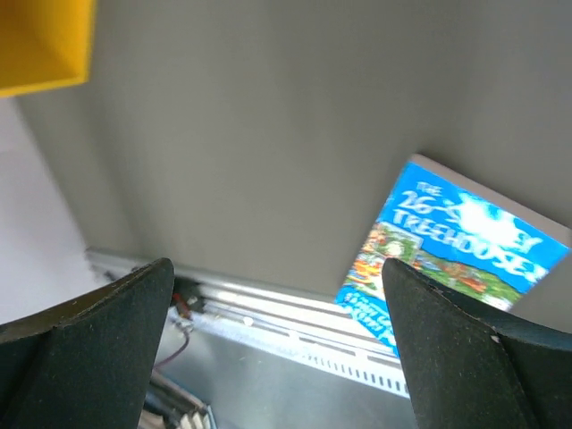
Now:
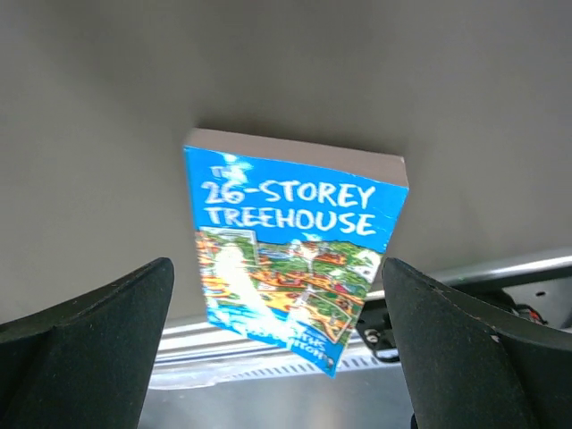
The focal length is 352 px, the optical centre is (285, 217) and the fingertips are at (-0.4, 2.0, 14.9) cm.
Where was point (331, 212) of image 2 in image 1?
[494, 246]
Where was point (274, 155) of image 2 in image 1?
[472, 190]
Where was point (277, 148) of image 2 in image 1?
[474, 187]
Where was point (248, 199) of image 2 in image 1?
[432, 214]
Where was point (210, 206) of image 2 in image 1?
[400, 208]
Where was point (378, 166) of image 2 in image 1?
[549, 226]
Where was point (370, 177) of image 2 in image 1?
[542, 230]
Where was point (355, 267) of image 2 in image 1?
[490, 297]
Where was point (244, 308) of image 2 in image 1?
[373, 300]
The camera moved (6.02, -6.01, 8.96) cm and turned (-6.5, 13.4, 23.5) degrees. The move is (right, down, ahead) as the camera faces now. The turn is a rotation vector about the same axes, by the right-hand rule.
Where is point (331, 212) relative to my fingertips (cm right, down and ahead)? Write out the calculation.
In image 1: (494, 246)
Lens distortion: small
With the camera's turn undone = (494, 246) rotated by (6.5, -13.4, -23.5) degrees = (385, 144)
Shift in y = 144 - 212 = -68 px
Pixels from centre = 144 - 217 = -73 px
Depth = (focal length * move down - pixels from centre * move ahead) / shift = (352 * (-6.01) - (-73) * 8.96) / (-68) = (-2115.52 - (-654.08)) / (-68) = -1461.44 / (-68) = 21.5 cm
Right of the camera = (x - centre x) * depth / focal length = (331 - 285) * 21.5 / 352 = 2.8 cm
Down from the camera = (y - centre y) * depth / focal length = (212 - 217) * 21.5 / 352 = -0.3 cm
Offset = (right, down, depth) - fingertips = (2.8, -0.3, 21.5) - (-0.4, 2.0, 14.9) = (3.2, -2.3, 6.6) cm
Between the fingers? no
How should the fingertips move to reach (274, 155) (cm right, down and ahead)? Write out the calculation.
In image 1: (472, 190)
Lens distortion: small
With the camera's turn undone = (472, 190) rotated by (6.5, -13.4, -23.5) degrees = (350, 102)
Shift in x = 350 - 274 = 76 px
Pixels from centre = 350 - 285 = 65 px
Depth = (focal length * move right - pixels from centre * move ahead) / shift = (352 * 6.02 - 65 * 8.96) / 76 = (2119.04 - 582.4) / 76 = 1536.64 / 76 = 20.2 cm
Right of the camera = (x - centre x) * depth / focal length = (274 - 285) * 20.2 / 352 = -0.6 cm
Down from the camera = (y - centre y) * depth / focal length = (155 - 217) * 20.2 / 352 = -3.6 cm
Offset = (right, down, depth) - fingertips = (-0.6, -3.6, 20.2) - (-0.4, 2.0, 14.9) = (-0.2, -5.6, 5.3) cm
Between the fingers? no
